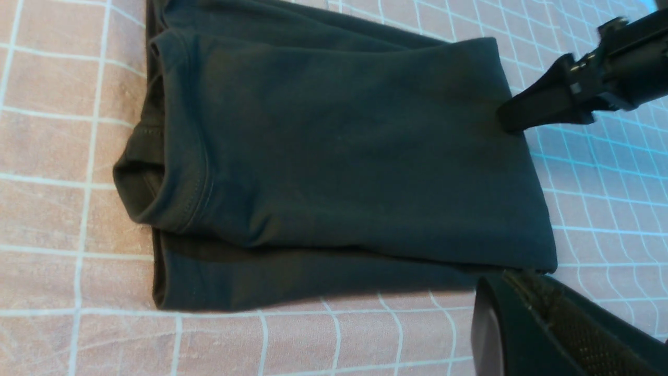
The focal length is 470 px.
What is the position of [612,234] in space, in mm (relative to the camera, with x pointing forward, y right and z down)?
(505, 296, 44)

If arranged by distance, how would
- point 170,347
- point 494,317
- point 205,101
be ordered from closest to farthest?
point 494,317 → point 170,347 → point 205,101

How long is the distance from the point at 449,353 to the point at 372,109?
204mm

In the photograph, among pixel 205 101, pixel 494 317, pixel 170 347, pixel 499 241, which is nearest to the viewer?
pixel 494 317

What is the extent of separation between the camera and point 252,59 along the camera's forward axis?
364 millimetres

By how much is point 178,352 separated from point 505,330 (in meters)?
0.224

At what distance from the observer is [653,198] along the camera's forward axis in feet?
1.876

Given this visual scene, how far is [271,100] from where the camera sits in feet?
1.164

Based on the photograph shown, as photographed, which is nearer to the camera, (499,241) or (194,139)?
(194,139)

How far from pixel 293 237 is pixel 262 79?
0.414 ft

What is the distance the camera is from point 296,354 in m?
0.300

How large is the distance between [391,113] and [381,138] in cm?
3.1

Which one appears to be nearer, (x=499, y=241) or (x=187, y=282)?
(x=187, y=282)

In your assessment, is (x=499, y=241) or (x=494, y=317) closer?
(x=494, y=317)

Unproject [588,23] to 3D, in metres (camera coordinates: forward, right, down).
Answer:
(0.667, 0.357, -0.240)

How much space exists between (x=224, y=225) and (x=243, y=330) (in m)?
0.066

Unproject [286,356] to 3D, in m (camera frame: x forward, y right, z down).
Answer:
(0.297, -0.030, 0.102)

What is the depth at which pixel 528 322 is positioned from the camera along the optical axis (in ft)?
0.309

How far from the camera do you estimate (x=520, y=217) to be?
0.424 meters

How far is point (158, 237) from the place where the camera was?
283 millimetres

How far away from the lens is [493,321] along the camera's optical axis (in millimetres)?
101

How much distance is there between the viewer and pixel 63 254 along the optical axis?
0.260 meters
